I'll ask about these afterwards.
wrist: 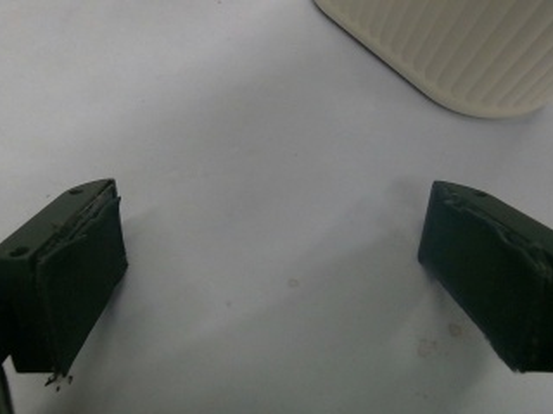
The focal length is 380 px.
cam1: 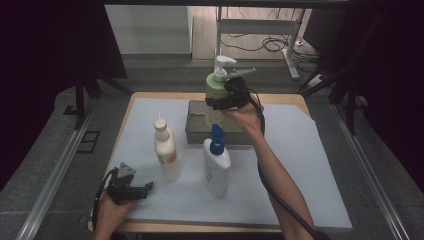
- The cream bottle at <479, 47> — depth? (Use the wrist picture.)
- 4.2 inches
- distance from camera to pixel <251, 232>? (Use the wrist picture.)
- 4.0 inches
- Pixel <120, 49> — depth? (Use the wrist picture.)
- 5.0 inches
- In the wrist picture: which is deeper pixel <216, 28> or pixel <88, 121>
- pixel <216, 28>
